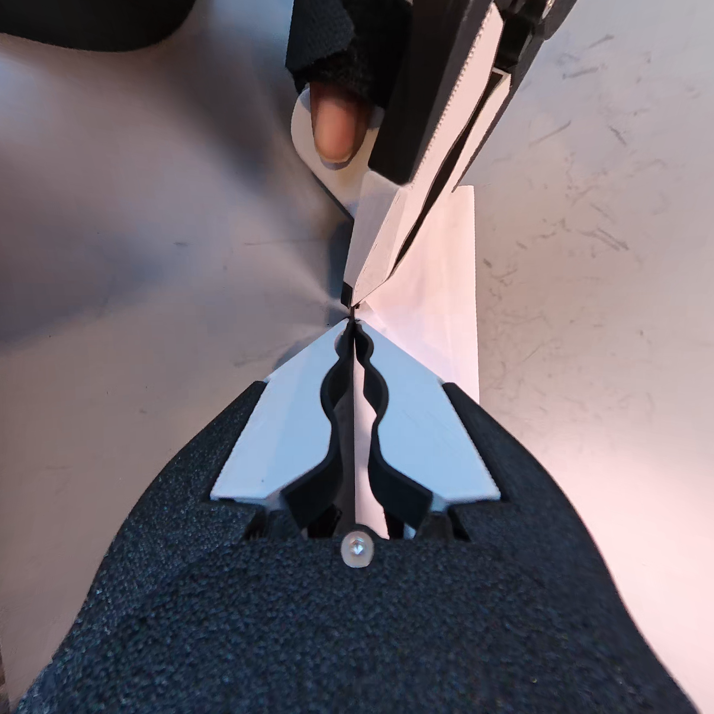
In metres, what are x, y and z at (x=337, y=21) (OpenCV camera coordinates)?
(-0.005, -0.084, 0.075)

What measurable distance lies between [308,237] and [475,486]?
13.4 centimetres

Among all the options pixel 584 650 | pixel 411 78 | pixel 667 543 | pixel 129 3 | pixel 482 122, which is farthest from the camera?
pixel 667 543

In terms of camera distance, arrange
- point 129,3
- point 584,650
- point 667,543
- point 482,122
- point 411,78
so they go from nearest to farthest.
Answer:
point 584,650, point 411,78, point 482,122, point 129,3, point 667,543

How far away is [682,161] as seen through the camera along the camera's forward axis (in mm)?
168

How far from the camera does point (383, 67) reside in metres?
0.08

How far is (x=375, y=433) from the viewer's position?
3.11 inches

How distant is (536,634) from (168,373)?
6.32 inches

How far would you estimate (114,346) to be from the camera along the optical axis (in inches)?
5.70

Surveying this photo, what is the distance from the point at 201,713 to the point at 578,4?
303 millimetres

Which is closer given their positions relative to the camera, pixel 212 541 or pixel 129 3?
pixel 212 541

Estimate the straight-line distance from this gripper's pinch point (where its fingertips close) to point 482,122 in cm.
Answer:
9.6

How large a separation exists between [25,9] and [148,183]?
0.08 m

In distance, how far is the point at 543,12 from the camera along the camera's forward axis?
86 millimetres

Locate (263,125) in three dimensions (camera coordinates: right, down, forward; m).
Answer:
(-0.047, -0.117, 0.151)

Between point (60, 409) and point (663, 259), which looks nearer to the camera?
point (60, 409)

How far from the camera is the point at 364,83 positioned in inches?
3.20

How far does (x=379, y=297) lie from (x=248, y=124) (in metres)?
0.11

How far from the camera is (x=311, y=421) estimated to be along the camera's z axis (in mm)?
82

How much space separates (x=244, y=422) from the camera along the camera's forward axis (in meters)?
0.08

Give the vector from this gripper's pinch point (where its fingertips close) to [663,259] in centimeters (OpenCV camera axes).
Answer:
(17.1, -4.0, 1.4)

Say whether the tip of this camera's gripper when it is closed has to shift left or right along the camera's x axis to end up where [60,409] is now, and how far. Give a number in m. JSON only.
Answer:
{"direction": "left", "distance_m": 0.141}

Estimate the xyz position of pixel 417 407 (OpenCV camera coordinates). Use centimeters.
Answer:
(1.8, 1.5, 8.7)

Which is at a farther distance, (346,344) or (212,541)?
(346,344)

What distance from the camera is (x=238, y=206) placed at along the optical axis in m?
0.15

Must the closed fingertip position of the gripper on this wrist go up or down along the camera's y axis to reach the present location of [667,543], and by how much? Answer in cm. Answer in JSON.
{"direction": "down", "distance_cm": 11.8}

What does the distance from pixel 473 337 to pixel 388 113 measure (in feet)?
0.36
